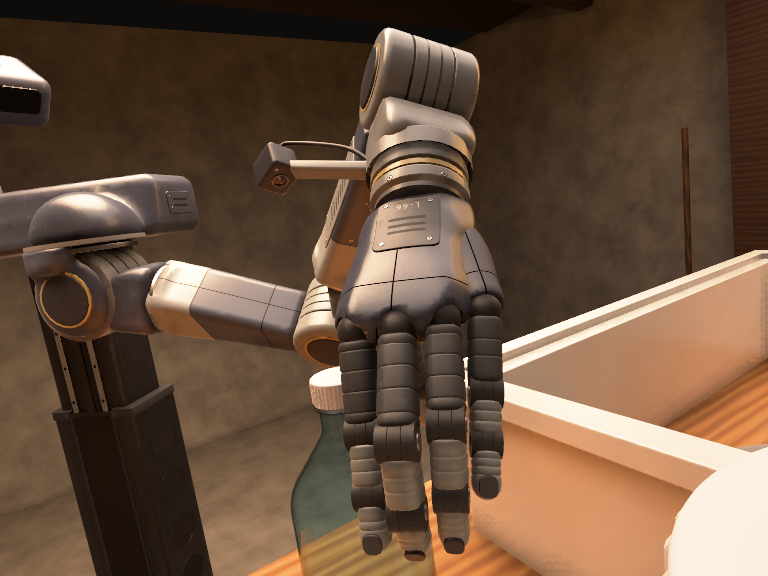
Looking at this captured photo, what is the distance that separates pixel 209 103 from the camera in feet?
9.988

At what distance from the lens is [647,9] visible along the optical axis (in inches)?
107.20

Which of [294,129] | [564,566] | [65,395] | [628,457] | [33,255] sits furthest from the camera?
[294,129]

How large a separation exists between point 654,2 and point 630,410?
2.897m

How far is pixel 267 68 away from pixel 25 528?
2.967 metres

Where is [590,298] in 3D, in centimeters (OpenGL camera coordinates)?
(144.8, -7.4, -340.4)

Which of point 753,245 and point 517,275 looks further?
point 517,275

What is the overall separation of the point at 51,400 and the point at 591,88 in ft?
12.141

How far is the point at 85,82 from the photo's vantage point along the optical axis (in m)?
2.688

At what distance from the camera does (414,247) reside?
23.6cm

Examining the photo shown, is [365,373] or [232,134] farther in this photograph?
[232,134]

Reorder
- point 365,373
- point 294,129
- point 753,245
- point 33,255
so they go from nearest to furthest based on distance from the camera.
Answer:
point 365,373 → point 33,255 → point 753,245 → point 294,129

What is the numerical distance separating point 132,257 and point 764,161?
2680mm

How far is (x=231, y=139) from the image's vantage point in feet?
10.262

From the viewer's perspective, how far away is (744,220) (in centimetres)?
234.2

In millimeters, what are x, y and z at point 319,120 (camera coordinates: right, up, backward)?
(-458, 1190, -3450)

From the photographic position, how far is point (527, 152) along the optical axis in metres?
3.600

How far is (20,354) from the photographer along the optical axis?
2.593 m

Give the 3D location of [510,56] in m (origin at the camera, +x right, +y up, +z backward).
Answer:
(0.926, 1.695, -3.554)

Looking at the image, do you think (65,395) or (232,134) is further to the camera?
(232,134)

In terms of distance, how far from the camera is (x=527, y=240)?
3767 millimetres

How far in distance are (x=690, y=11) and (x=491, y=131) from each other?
1.517 metres

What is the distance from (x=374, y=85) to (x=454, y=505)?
0.247 m
